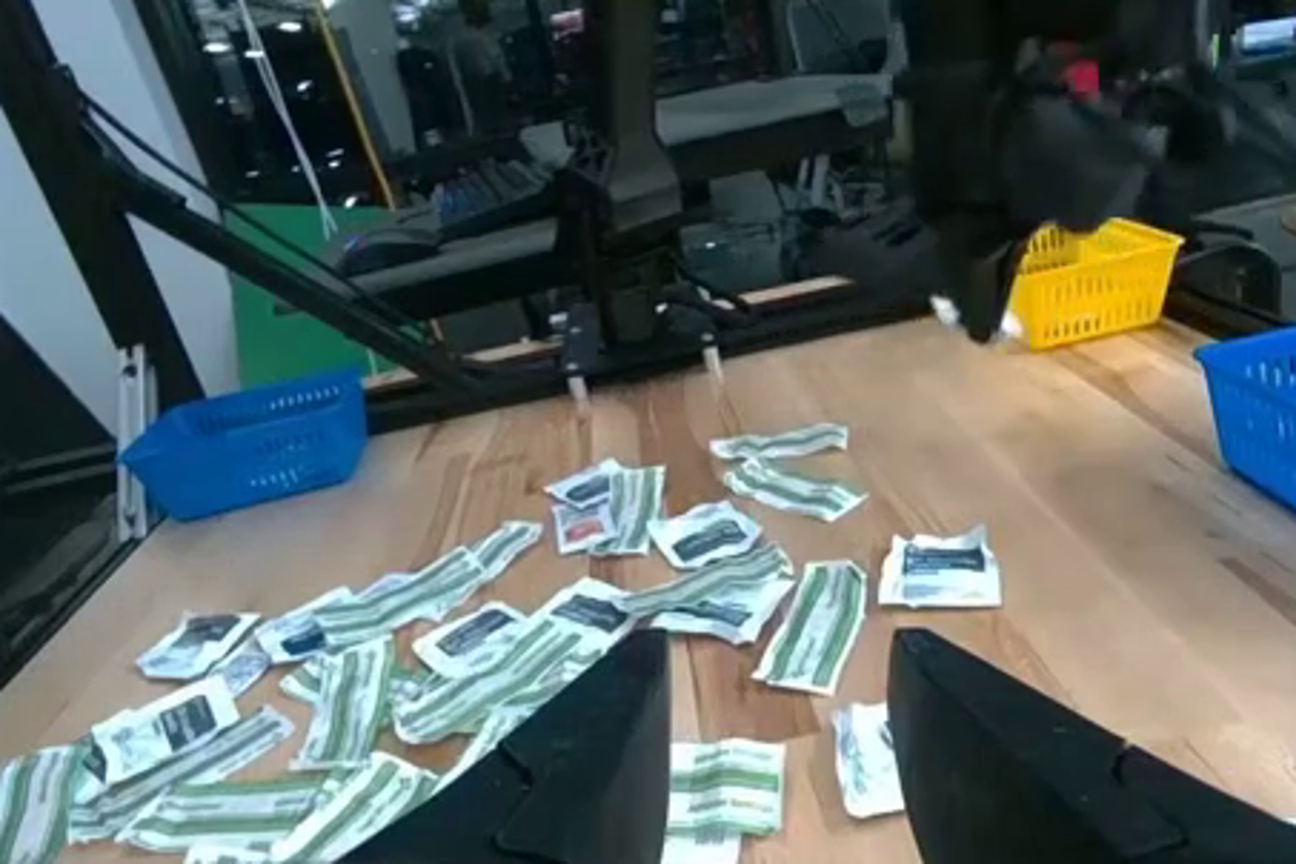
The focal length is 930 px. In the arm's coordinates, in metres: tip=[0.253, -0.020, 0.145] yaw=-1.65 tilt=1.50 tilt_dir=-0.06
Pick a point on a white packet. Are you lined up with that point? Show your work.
White packet: pixel (936, 565)
Spot straight below the gripper: below the image
Error right in the image ≈ 0.065 m
Error up in the image ≈ 0.274 m
Image right, in the arm's axes = (cos(yaw), sin(yaw)) = (cos(-1.65), sin(-1.65)) = (-0.079, -0.997)
Image up, in the arm's axes = (-sin(yaw), cos(yaw)) = (0.997, -0.079)
Move = error right * image right + error up * image up = 0.065 * (-0.079, -0.997) + 0.274 * (0.997, -0.079) = (0.268, -0.086) m
New position = tip + move = (0.253, -0.020) + (0.268, -0.086) = (0.521, -0.106) m
Length of the move = sqrt(0.268^2 + (-0.086)^2) = 0.281 m
Lined up (within 0.02 m)? 0.281 >= 0.02, so no
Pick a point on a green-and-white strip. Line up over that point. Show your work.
Green-and-white strip: pixel (811, 648)
Spot straight below the gripper: below the image
Error right in the image ≈ 0.003 m
Error up in the image ≈ 0.228 m
Image right, in the arm's axes = (cos(yaw), sin(yaw)) = (cos(-1.65), sin(-1.65)) = (-0.079, -0.997)
Image up, in the arm's axes = (-sin(yaw), cos(yaw)) = (0.997, -0.079)
Move = error right * image right + error up * image up = 0.003 * (-0.079, -0.997) + 0.228 * (0.997, -0.079) = (0.227, -0.021) m
New position = tip + move = (0.253, -0.020) + (0.227, -0.021) = (0.480, -0.041) m
Length of the move = sqrt(0.227^2 + (-0.021)^2) = 0.228 m
Lined up before the move (within 0.02 m)? 0.228 >= 0.02, so no
